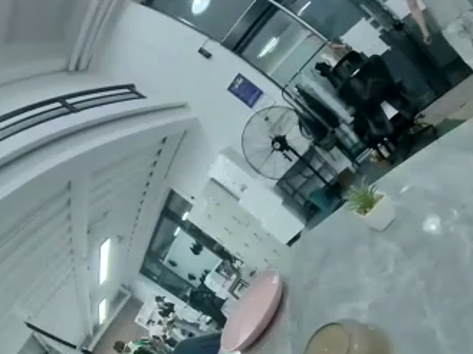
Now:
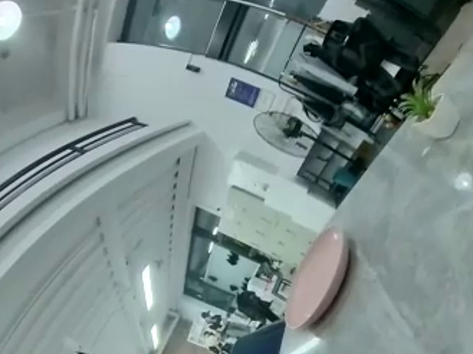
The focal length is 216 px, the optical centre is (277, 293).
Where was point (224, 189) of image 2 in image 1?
[203, 179]
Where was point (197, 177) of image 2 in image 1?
[179, 161]
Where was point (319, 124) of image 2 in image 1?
[309, 141]
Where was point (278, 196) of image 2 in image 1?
[253, 200]
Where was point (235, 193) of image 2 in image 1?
[212, 186]
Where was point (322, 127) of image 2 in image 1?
[311, 145]
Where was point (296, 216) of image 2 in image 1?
[266, 223]
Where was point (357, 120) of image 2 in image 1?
[346, 146]
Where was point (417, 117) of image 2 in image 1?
[358, 208]
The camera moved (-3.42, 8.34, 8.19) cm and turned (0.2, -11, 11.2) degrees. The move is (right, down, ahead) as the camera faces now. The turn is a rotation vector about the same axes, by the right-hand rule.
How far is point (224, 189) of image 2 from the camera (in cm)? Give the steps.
Same point in image 1: (203, 179)
Lens distortion: too large to triangulate
Estimated depth ~ 345.1 cm
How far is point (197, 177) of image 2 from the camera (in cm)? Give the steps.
Same point in image 1: (179, 161)
Lens distortion: too large to triangulate
Estimated depth ~ 336.1 cm
